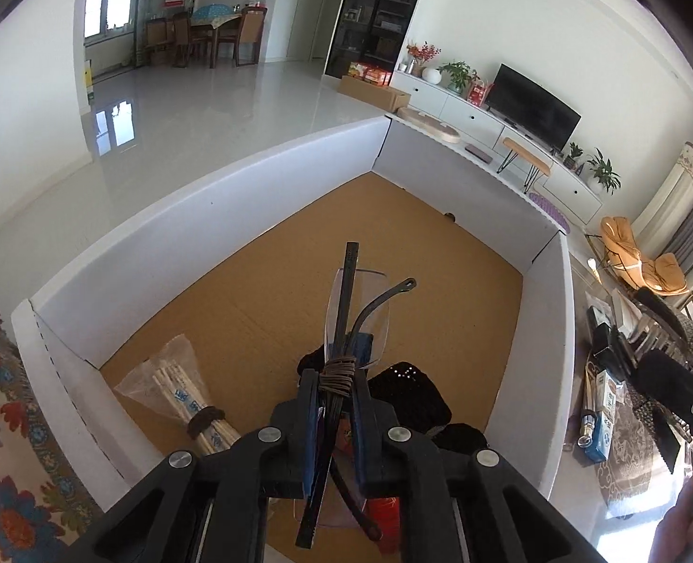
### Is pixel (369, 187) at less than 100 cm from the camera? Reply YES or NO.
YES

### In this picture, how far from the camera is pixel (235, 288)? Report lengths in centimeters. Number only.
24.4

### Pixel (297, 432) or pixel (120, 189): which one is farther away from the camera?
pixel (120, 189)

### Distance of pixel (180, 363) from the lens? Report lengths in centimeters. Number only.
18.3

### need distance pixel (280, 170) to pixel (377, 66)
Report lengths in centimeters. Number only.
301.6

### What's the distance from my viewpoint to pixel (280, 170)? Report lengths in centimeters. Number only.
24.5

